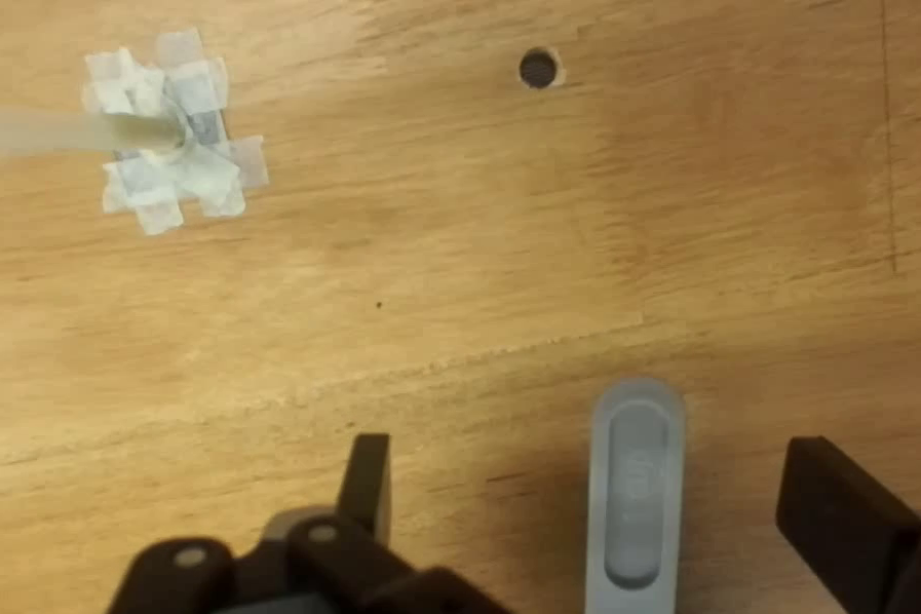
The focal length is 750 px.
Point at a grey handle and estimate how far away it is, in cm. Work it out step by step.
Location: (636, 493)
Edge pixels: (588, 501), (682, 505)
Span in pixels = √((682 - 588)² + (505 - 501)²) = 94 px
Actual span ≈ 1.9 cm
Depth = focal length × actual span / span in pixels = 750 × 1.9 / 94 = 15.2 cm
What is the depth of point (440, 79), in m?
0.193
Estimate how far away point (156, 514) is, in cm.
24.1
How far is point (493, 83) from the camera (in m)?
0.192
